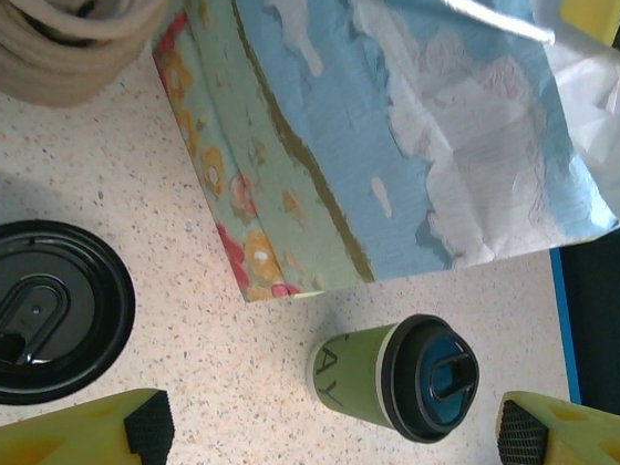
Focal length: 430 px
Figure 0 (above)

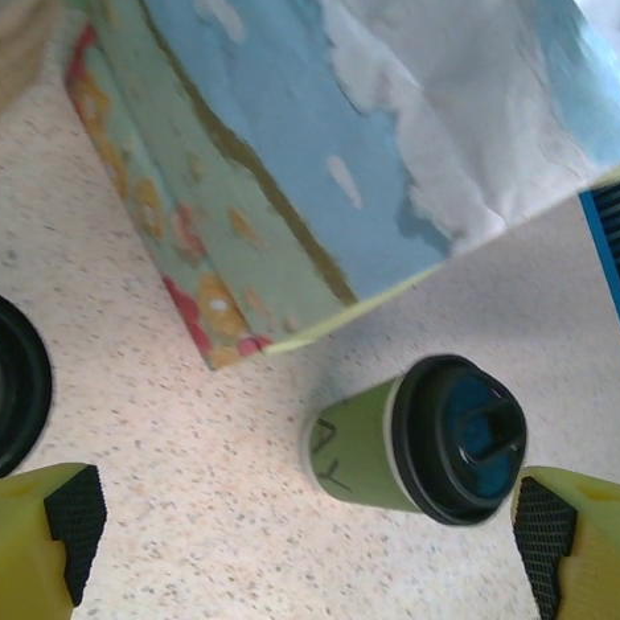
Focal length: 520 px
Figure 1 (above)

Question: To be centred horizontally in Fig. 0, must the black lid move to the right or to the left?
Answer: right

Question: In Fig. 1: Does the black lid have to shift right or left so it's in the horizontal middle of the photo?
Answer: left

